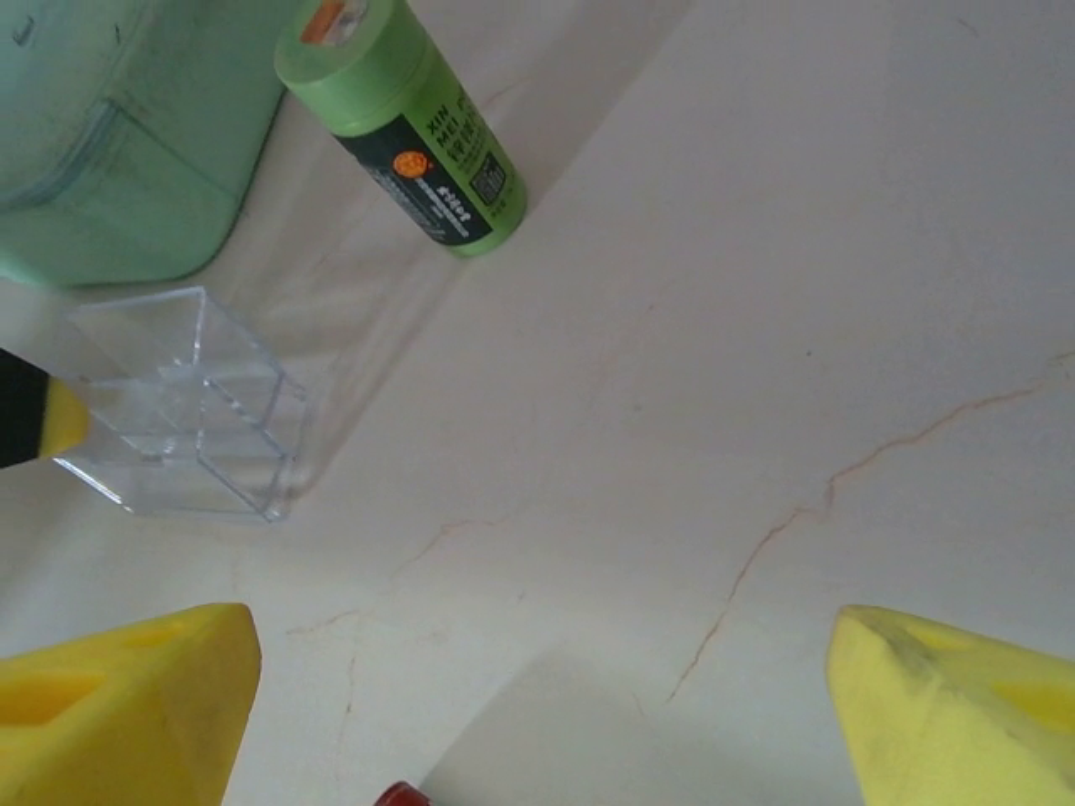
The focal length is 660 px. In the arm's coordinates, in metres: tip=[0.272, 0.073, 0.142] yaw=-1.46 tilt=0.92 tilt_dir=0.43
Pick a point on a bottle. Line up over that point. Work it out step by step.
Bottle: at (360, 59)
Going straight down, the gripper lands at: (699, 657)
Offset right in the picture ≈ -0.073 m
Offset up in the picture ≈ 0.175 m
Picture right, in the arm's axes = (cos(yaw), sin(yaw)) = (cos(-1.46), sin(-1.46)) = (0.111, -0.994)
Picture up, in the arm's axes = (-sin(yaw), cos(yaw)) = (0.994, 0.111)
Move = offset right × picture right + offset up × picture up = -0.073 × (0.111, -0.994) + 0.175 × (0.994, 0.111) = (0.166, 0.092) m
Goal = tip + move = (0.272, 0.073) + (0.166, 0.092) = (0.438, 0.165) m
Distance to move = √(0.166² + 0.092²) = 0.190 m
Already lined up (within 0.02 m)? 0.190 ≥ 0.02, so no
